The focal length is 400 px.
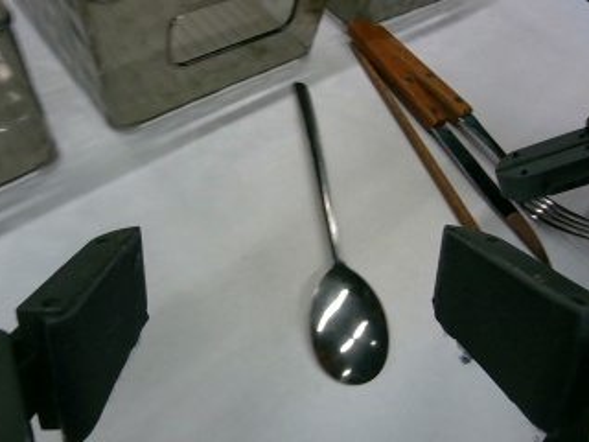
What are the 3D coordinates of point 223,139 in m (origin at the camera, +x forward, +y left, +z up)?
(0.226, 0.041, 0.047)

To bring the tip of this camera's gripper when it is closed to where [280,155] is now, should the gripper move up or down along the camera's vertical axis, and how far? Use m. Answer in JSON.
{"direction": "up", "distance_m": 0.045}

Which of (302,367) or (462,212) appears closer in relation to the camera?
(302,367)

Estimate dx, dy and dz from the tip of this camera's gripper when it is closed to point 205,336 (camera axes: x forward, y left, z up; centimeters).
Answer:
(5.6, 3.8, -4.2)

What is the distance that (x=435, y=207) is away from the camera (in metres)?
0.238

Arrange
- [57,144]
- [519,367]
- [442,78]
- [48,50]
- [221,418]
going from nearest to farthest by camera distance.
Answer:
[519,367] → [221,418] → [57,144] → [48,50] → [442,78]

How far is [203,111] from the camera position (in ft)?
0.764

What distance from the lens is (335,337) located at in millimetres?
182

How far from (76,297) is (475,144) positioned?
10.53 inches

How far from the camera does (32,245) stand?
0.556 feet

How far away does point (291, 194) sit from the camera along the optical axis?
0.218m

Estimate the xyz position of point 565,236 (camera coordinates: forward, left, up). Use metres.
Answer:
(0.249, -0.159, -0.009)

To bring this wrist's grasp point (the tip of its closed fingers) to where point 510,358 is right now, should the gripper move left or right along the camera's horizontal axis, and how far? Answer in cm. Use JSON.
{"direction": "right", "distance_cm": 4.2}

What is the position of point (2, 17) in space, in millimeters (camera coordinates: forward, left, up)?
(133, 104, 73)

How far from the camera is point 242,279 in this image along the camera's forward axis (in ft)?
0.613

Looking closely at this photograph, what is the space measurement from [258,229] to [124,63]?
10.1 centimetres

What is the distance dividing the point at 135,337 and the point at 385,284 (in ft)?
0.462

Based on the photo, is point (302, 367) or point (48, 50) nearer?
point (302, 367)

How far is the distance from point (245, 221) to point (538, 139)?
221mm

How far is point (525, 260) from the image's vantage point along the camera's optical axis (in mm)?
83

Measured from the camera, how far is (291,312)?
0.607ft

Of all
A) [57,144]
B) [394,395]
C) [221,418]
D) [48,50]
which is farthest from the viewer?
[48,50]

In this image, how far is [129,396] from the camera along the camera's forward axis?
151 mm

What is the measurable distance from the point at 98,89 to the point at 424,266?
0.625ft

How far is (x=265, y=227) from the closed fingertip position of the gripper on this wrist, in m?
0.091

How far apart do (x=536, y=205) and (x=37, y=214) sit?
0.277 m
